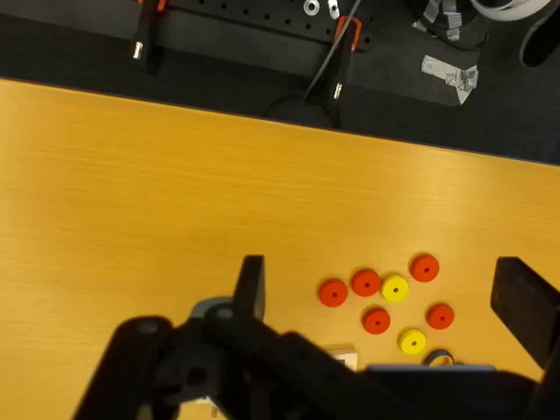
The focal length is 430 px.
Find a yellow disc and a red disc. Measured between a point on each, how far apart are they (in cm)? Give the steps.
Yellow disc: at (395, 287), depth ≈ 55.7 cm
Red disc: at (366, 280), depth ≈ 54.5 cm
Difference in the image plane ≈ 4.1 cm
Depth difference = 55.7 − 54.5 = 1.2 cm
Distance = √(difference in the image plane² + depth difference²) = √(4.1² + 1.2²) = 4.3 cm
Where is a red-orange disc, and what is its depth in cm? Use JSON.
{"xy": [377, 319], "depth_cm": 56.8}
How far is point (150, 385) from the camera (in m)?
0.089
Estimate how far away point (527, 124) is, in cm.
164.7
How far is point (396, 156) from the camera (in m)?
0.502
